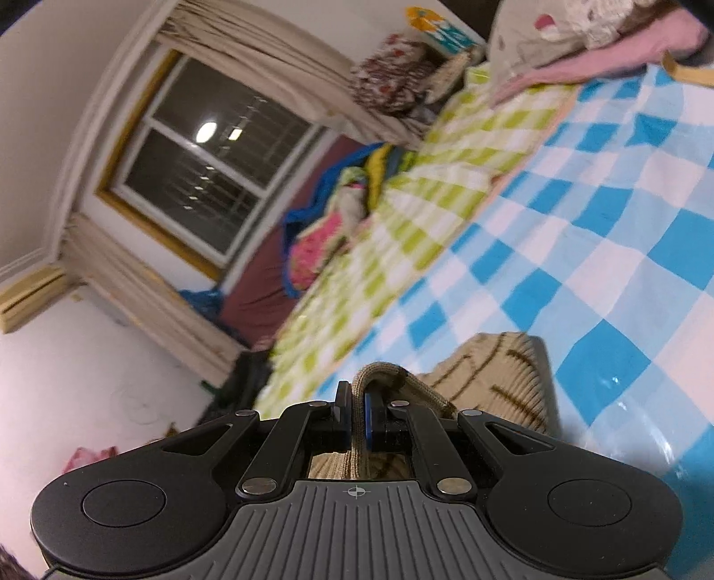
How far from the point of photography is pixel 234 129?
2085mm

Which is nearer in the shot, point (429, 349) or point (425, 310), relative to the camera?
point (429, 349)

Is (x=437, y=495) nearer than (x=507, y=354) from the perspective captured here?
Yes

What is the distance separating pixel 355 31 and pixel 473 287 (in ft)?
7.06

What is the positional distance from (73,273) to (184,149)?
1.47 metres

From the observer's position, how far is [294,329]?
3.662 ft

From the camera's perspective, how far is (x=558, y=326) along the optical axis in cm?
21.8

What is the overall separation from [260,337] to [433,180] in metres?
1.98

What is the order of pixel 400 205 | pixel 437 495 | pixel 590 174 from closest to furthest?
pixel 437 495 → pixel 590 174 → pixel 400 205

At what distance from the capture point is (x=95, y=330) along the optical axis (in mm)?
2008

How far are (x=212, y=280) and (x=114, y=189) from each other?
1.29 meters

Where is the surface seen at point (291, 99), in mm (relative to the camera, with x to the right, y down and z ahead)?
(-416, -1287, 1737)

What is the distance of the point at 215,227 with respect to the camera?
2440 millimetres

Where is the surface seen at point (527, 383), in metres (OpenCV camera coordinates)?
(0.111, 0.050, 0.196)

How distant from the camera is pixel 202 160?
2179 mm

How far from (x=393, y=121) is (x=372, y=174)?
0.43 metres

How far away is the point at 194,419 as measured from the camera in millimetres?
2164

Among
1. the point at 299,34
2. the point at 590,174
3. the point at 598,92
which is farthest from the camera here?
the point at 299,34

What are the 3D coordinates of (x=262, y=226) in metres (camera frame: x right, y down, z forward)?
(-0.672, -0.570, 2.221)

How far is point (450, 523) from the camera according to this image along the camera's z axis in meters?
0.05

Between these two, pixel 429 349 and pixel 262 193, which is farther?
pixel 262 193

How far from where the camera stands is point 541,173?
0.37m

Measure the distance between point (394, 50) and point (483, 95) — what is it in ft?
2.88
